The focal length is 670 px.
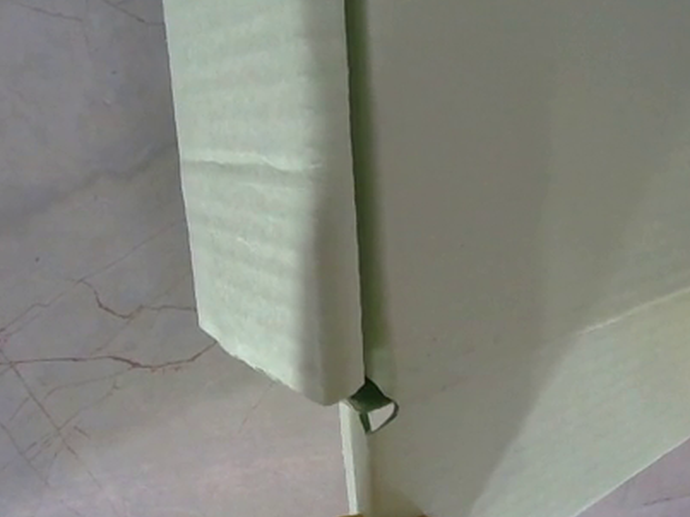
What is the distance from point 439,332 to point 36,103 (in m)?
0.073

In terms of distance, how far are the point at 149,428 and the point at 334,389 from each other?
0.060 meters

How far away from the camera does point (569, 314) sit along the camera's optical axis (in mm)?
99

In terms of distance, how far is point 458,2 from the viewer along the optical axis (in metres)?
0.075

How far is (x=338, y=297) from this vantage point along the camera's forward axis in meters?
0.074

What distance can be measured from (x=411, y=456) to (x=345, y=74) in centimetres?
4.7

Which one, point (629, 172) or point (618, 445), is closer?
point (629, 172)

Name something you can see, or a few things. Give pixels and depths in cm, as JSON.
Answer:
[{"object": "paper box", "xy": [582, 153], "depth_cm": 9.3}]

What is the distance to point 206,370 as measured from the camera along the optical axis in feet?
0.416

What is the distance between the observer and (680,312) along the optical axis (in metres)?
0.123

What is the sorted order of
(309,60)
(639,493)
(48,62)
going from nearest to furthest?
(309,60) → (48,62) → (639,493)

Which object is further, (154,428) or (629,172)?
(154,428)

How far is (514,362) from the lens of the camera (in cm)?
9.3

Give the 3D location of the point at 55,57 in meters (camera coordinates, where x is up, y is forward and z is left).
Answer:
(0.031, 0.110, 0.045)

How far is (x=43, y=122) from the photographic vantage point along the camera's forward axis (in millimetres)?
110

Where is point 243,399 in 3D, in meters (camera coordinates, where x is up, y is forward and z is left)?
(-0.028, 0.131, 0.020)

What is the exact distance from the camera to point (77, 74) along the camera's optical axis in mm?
111
